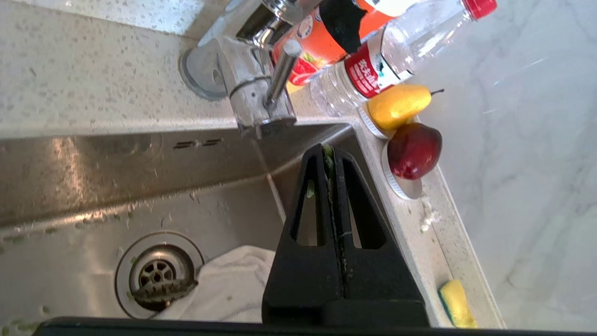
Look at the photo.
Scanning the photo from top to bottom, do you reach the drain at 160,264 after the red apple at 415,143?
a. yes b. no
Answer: a
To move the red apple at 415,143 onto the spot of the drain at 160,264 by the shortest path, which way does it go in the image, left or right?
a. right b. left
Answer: b
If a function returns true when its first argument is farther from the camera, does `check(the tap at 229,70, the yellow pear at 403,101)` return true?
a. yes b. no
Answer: b
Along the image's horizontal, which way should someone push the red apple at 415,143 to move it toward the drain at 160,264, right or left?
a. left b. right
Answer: a
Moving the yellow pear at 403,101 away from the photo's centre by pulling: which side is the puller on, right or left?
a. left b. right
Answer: b
